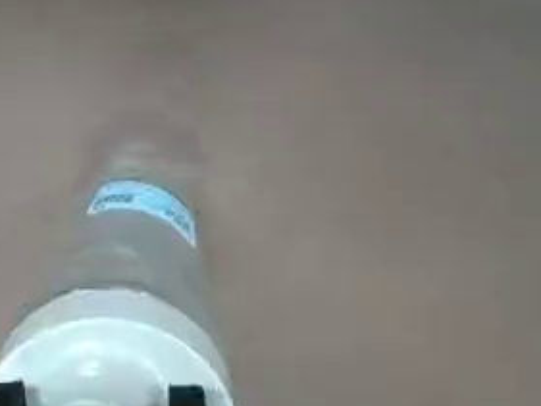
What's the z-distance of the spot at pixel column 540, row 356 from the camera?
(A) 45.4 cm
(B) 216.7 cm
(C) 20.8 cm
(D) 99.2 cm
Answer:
A
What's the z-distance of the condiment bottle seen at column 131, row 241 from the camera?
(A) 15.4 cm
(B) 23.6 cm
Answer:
B
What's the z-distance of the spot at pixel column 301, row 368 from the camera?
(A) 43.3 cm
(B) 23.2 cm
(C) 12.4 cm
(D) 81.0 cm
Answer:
A
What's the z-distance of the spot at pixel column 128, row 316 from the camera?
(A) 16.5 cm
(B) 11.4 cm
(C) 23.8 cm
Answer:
A
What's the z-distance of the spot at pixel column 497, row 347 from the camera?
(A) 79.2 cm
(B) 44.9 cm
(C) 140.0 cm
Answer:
B
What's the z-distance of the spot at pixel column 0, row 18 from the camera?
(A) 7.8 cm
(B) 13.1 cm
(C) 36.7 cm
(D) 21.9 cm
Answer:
C
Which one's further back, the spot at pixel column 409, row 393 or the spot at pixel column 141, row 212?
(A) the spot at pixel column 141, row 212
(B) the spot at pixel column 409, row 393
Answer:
B
